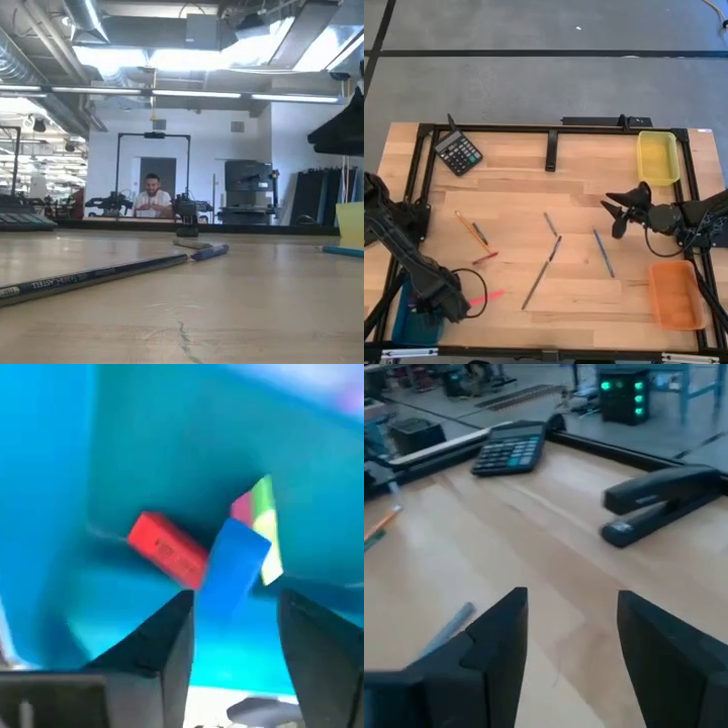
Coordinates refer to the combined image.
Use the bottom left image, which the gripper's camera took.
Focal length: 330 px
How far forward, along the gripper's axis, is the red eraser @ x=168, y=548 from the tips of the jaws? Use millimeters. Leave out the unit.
44
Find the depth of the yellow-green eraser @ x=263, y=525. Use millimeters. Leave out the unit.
129
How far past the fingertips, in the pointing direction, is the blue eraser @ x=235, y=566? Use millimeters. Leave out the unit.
19
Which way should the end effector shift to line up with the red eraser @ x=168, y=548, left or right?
left
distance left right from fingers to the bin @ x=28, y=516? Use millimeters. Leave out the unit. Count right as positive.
-55
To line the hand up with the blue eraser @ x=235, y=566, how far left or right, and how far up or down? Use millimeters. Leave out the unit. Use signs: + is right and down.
+2, -6
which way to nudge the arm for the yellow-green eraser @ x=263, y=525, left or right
right
